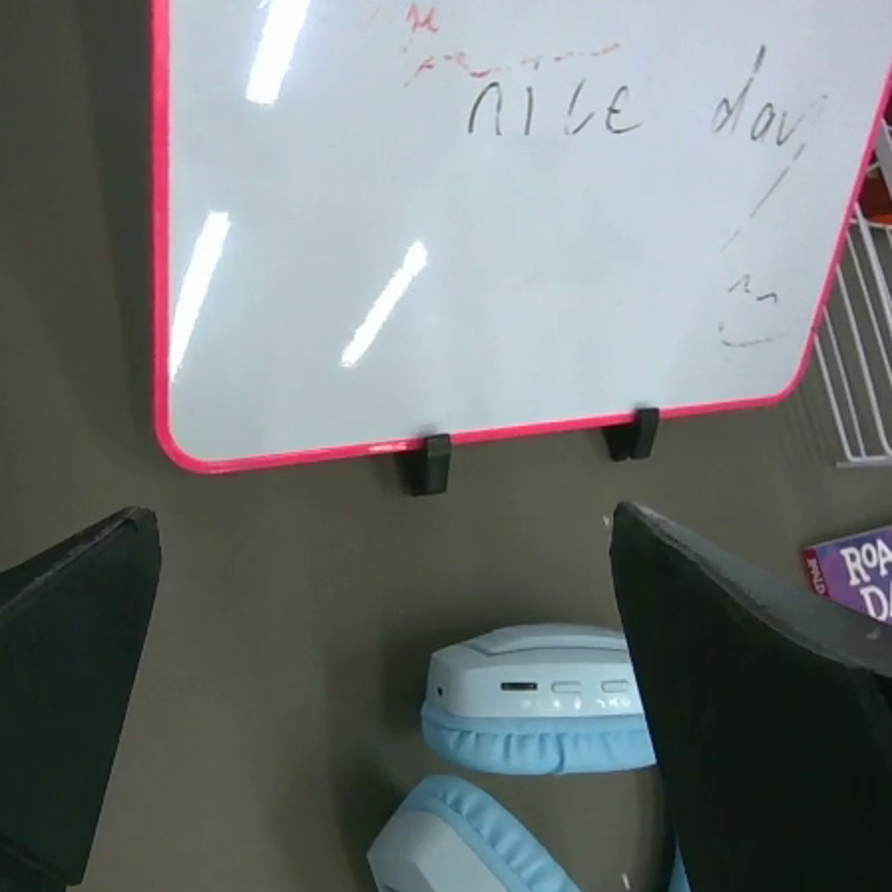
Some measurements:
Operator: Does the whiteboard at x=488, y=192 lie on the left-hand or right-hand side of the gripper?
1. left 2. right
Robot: 2.
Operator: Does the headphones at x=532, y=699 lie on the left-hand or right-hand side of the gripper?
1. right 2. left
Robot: 1.
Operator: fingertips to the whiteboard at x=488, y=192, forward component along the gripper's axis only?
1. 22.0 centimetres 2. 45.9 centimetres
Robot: 1.
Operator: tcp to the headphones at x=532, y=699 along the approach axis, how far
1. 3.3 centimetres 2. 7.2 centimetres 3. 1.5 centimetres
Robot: 1.
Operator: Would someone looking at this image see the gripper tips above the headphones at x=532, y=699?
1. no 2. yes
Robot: 2.
